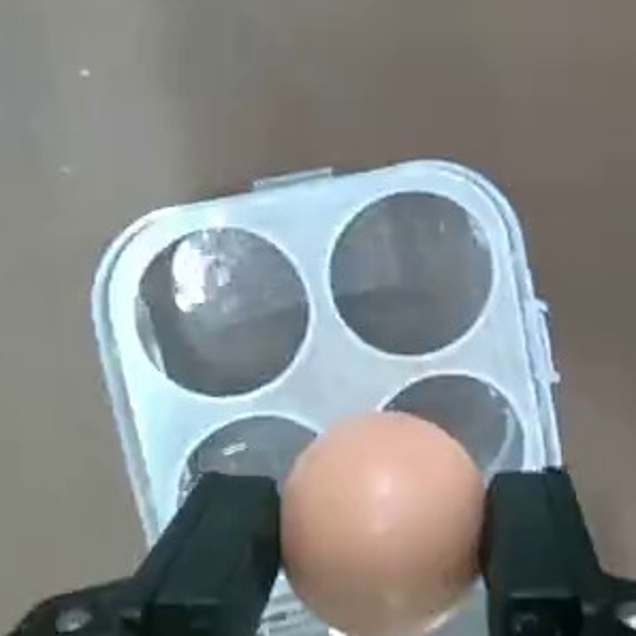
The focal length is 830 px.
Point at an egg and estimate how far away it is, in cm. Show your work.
Pixel: (380, 506)
Edge pixels: (282, 527), (479, 527)
Size in pixels = 479 - 282 = 197 px
Actual size: about 3.0 cm
Depth = focal length * actual size / size in pixels = 830 * 3.0 / 197 = 12.6 cm
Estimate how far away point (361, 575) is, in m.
0.12
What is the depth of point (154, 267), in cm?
19.3
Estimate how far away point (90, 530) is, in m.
0.22
